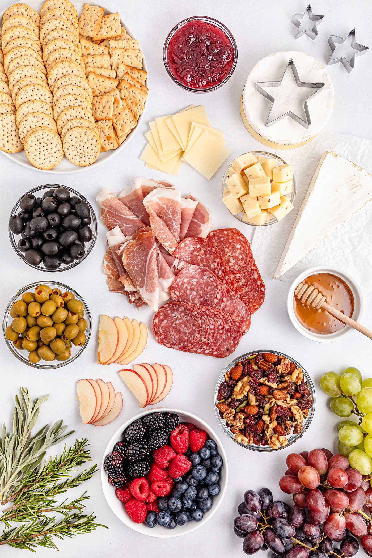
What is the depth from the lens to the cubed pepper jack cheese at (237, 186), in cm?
85.9
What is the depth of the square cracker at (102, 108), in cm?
86.0
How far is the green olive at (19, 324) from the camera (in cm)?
81.5
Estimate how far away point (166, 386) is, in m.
0.90
